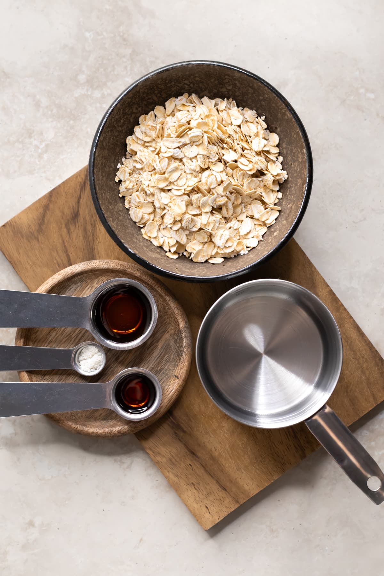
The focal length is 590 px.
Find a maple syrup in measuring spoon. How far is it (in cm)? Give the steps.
Pixel: (123, 314)
Endpoints: (114, 341), (131, 286)
Apparent size = √((131 − 114)² + (341 − 286)²) = 58 px
Physical size ≈ 3.5 cm
Distance = focal length × physical size ÷ apparent size = 590 × 3.5 ÷ 58 = 35.6 cm
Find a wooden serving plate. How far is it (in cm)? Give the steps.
Pixel: (148, 355)
Endpoints: (84, 263), (144, 427)
Apparent size = √((144 − 84)² + (427 − 263)²) = 175 px
Physical size ≈ 10.9 cm
Distance = focal length × physical size ÷ apparent size = 590 × 10.9 ÷ 175 = 36.7 cm
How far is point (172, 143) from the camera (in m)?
0.343
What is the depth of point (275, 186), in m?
0.356
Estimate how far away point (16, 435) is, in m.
0.412
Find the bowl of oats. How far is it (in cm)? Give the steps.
Pixel: (201, 171)
Endpoints: (90, 176), (311, 166)
Apparent size = √((311 − 90)² + (176 − 166)²) = 221 px
Physical size ≈ 13.0 cm
Distance = focal length × physical size ÷ apparent size = 590 × 13.0 ÷ 221 = 34.7 cm
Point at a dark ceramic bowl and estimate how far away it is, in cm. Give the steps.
Pixel: (212, 89)
Endpoints: (91, 190), (305, 132)
Apparent size = √((305 − 91)² + (190 − 132)²) = 222 px
Physical size ≈ 13.0 cm
Distance = focal length × physical size ÷ apparent size = 590 × 13.0 ÷ 222 = 34.5 cm
